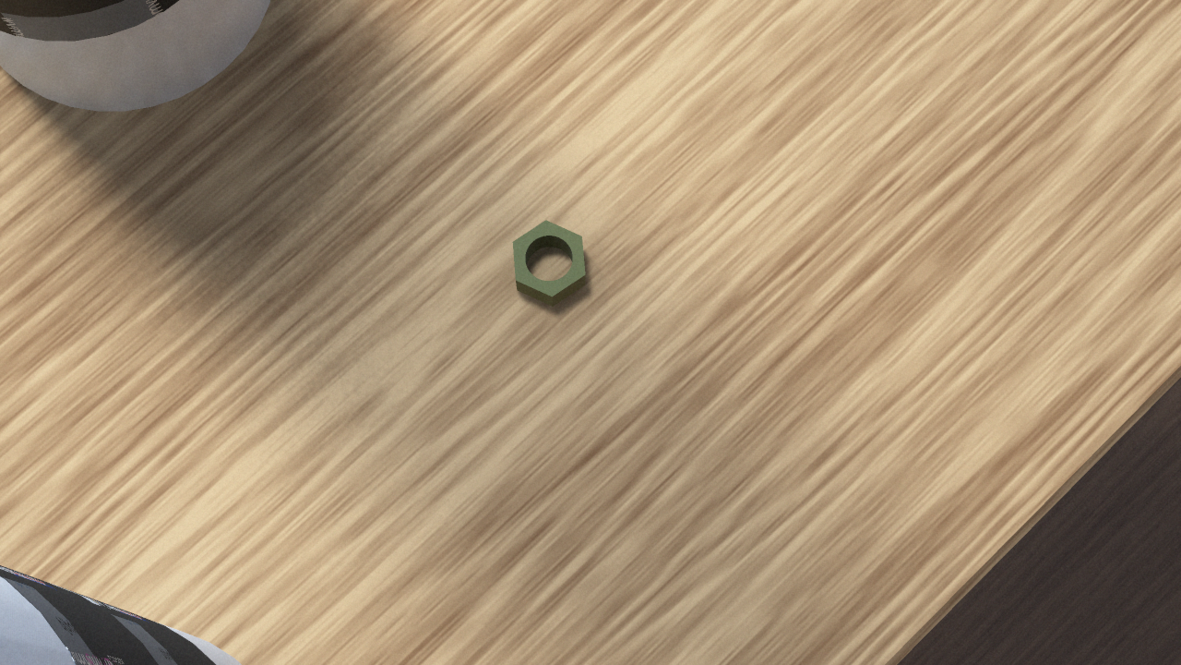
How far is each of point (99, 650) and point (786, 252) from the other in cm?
20.4

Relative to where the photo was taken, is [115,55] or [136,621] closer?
[136,621]

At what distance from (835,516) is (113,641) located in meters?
0.178

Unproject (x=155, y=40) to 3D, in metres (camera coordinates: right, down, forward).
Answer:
(-0.097, -0.065, 0.375)

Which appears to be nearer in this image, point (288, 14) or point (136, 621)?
point (136, 621)

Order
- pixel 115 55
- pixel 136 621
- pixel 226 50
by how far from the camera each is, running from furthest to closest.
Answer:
pixel 226 50
pixel 115 55
pixel 136 621

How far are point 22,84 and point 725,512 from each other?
196mm

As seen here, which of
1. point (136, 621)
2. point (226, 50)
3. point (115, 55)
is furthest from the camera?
point (226, 50)

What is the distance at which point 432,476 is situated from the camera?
0.380 meters

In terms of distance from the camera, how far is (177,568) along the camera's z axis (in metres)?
0.375

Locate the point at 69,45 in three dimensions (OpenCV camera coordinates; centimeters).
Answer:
(-11.4, -6.3, 36.7)

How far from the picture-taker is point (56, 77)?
15.16 inches

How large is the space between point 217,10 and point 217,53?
16 millimetres

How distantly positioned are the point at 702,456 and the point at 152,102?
0.156 meters

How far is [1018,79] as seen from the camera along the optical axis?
0.405 metres

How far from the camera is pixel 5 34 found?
1.202 feet

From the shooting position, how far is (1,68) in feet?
1.331

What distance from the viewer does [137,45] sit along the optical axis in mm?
373

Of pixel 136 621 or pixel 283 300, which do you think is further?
pixel 283 300

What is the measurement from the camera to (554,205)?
1.302ft

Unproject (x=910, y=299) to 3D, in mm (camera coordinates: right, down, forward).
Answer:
(75, -8, 391)

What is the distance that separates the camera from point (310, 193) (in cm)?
39.8

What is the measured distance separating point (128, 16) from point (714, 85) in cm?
13.7
